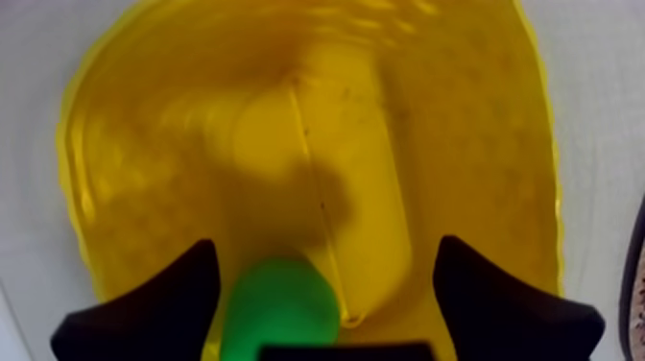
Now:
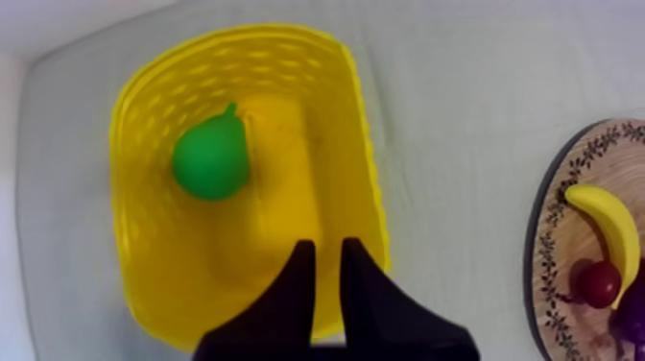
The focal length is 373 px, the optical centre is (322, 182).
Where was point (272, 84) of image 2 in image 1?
[336, 29]
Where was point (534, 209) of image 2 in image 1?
out of view
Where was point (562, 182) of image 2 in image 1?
out of view
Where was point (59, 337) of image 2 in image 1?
out of view
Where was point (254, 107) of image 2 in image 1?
[302, 63]
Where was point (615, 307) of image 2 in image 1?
out of view
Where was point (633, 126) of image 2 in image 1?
out of view
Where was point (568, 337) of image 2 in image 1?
out of view
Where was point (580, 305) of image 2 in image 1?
out of view
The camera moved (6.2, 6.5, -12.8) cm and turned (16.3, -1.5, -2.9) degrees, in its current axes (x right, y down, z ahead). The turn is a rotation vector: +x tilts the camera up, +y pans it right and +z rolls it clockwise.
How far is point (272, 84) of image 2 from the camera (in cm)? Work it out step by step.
Same point in image 1: (336, 29)
Lens distortion: too large to triangulate
Estimated depth ≈ 33.4 cm
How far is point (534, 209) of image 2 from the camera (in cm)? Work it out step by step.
Same point in image 1: out of view, so can't triangulate
Estimated depth ≈ 33.8 cm
